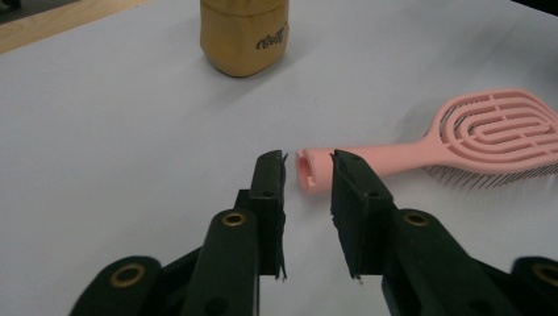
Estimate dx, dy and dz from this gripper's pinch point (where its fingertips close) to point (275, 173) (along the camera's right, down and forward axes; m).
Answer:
(-0.011, -0.003, -0.021)

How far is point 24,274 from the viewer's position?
6.44 inches

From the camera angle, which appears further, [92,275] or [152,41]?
[152,41]

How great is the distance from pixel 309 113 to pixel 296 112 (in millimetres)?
12

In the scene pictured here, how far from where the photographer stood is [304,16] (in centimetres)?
34.3

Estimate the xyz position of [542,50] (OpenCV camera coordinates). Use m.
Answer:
(0.302, -0.123, 0.326)

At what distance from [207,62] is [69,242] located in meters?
0.191

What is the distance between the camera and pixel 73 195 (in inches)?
7.60

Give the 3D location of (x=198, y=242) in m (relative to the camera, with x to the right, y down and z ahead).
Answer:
(-0.051, 0.054, 0.180)

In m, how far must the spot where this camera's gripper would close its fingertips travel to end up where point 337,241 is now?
0.091

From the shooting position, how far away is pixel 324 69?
28.6 centimetres

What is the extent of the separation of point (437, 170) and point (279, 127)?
12.9cm

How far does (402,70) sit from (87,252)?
1.012ft

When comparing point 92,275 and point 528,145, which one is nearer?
point 92,275

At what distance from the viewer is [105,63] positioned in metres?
0.272

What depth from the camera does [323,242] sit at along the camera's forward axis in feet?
0.607

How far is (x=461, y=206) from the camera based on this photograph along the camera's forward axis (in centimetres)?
20.6

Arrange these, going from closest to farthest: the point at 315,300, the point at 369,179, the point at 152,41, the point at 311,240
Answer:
the point at 369,179 → the point at 315,300 → the point at 311,240 → the point at 152,41

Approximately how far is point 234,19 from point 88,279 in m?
0.205

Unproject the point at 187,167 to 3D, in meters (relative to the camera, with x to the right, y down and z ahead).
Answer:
(-0.068, 0.007, 0.211)

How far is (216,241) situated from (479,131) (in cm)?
21.7

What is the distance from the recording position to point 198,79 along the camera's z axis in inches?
10.50

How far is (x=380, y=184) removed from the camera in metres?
0.082

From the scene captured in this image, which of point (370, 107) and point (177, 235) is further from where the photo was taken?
point (370, 107)

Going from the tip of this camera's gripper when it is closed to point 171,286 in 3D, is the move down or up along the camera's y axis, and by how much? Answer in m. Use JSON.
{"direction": "down", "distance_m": 0.022}

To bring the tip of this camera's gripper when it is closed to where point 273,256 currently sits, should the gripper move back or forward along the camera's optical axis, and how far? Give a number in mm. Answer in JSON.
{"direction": "back", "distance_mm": 33}

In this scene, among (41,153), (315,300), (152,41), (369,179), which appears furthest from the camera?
(152,41)
